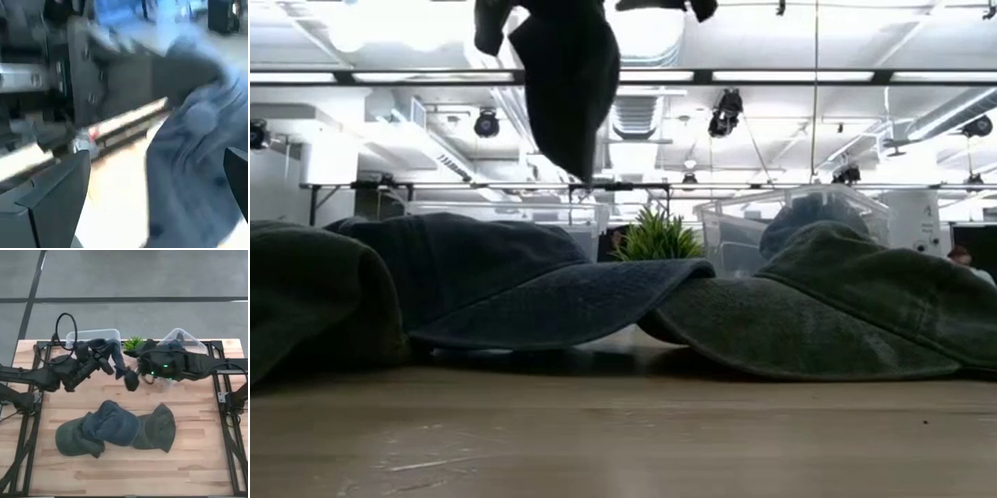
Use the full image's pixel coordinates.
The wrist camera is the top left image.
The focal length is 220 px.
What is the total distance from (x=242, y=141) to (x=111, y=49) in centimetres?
9.5

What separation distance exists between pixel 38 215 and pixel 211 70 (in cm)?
10.8

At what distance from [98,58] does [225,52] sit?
310.0 cm

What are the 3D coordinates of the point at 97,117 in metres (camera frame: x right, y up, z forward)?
(-0.015, 0.004, 0.133)

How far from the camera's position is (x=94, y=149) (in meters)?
0.62

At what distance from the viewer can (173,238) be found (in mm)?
136

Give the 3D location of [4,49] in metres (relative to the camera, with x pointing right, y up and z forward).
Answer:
(-0.060, 0.037, 0.117)

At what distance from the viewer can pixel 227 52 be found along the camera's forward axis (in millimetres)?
2760

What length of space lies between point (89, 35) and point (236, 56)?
296.4cm

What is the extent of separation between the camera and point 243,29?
3156 mm

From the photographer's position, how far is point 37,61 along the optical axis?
12.7cm

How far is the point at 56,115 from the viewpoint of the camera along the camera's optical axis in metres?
0.14

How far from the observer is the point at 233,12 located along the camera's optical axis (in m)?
3.01

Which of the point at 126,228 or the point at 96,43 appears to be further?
the point at 126,228

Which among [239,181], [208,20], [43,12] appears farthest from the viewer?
[208,20]

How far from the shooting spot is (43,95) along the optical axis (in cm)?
12.6

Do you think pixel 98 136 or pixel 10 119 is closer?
pixel 10 119
